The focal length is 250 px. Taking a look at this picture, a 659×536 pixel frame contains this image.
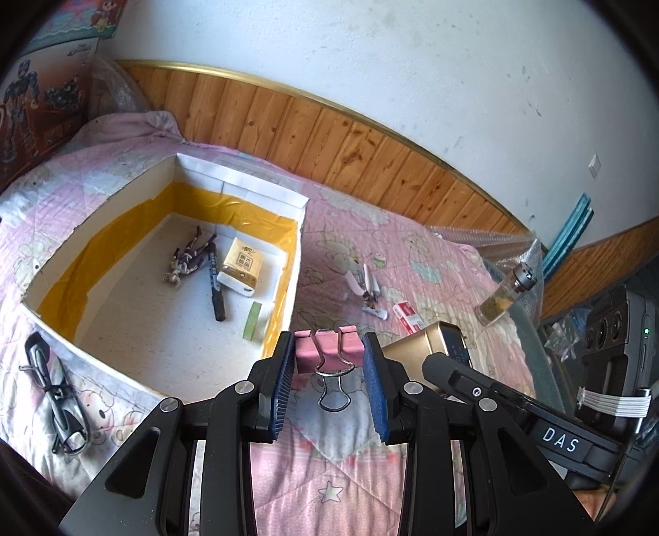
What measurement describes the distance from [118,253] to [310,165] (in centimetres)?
56.6

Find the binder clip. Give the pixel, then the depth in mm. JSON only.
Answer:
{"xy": [325, 351], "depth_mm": 117}

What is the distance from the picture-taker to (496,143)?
1.963 feet

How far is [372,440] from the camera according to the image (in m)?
0.263

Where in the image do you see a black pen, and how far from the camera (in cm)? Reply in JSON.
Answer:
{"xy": [216, 285], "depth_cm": 31.8}

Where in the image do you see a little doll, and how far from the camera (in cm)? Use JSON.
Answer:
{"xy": [188, 260], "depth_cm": 32.2}

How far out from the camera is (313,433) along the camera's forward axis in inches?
9.68

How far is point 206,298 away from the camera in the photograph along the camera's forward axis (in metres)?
0.312

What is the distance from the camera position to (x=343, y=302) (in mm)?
417

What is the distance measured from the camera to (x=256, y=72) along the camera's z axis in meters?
0.490

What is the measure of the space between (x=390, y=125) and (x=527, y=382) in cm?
79.1

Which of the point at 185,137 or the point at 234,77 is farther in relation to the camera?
the point at 185,137

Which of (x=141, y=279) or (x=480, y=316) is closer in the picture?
(x=141, y=279)

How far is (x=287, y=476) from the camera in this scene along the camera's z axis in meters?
0.199

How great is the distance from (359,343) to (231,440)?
0.078 meters

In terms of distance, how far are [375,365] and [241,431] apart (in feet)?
0.185

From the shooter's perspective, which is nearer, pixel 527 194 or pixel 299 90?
pixel 299 90

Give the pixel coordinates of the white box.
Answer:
(297,243)

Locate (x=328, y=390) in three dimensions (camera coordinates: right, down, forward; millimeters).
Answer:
(2, 145, 293)

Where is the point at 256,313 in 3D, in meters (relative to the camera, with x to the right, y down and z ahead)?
(-0.078, 0.045, 0.275)

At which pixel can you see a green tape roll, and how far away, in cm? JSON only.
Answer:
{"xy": [252, 320], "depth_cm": 27.0}

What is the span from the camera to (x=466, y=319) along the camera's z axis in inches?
21.33
